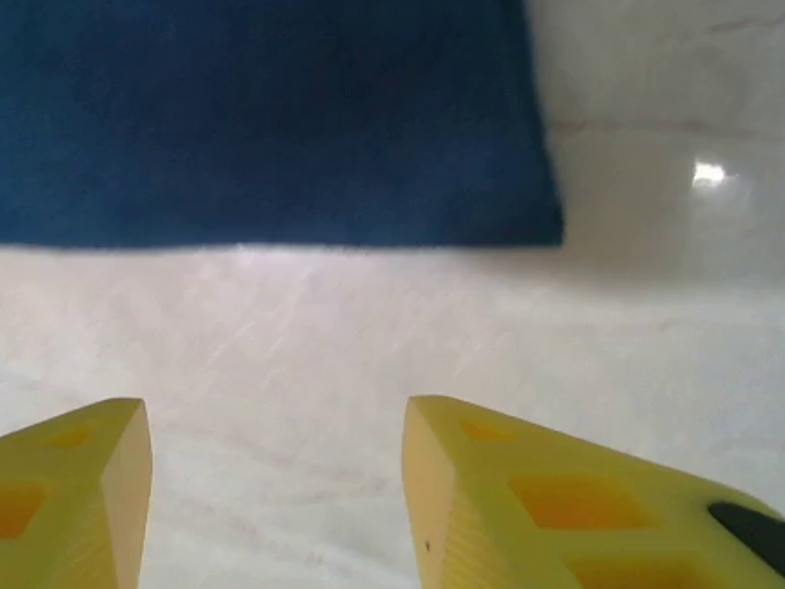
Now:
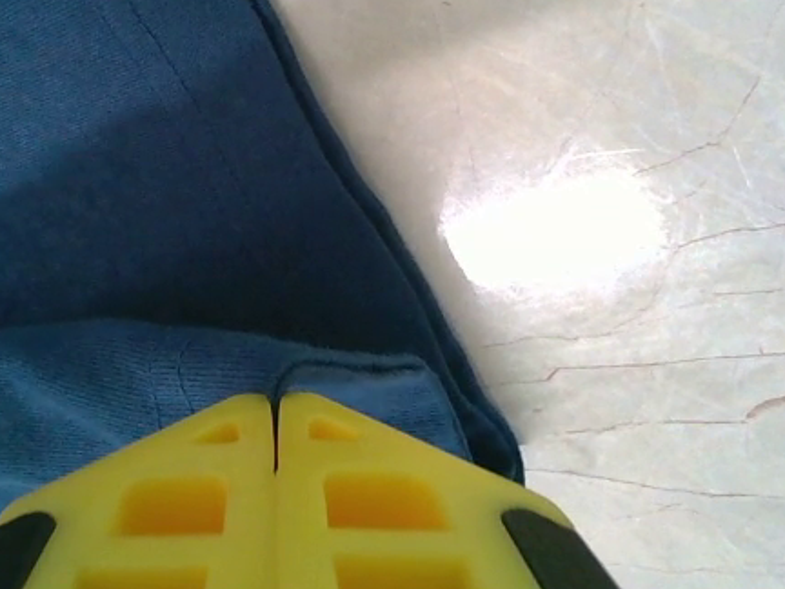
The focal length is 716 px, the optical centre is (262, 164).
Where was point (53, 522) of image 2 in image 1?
on the gripper
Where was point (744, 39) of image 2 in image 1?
out of view
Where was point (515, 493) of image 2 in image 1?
on the gripper
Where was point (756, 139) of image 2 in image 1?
out of view
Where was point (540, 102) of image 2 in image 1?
out of view
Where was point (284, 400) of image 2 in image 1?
on the gripper
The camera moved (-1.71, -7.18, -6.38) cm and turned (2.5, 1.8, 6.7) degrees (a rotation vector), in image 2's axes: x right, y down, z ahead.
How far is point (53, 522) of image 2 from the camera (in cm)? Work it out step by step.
Match in image 1: it moves with the camera, so can't triangulate
Depth ≈ 6.2 cm
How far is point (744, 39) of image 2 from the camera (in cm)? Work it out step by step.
Match in image 1: out of view, so can't triangulate
Depth ≈ 10.0 cm
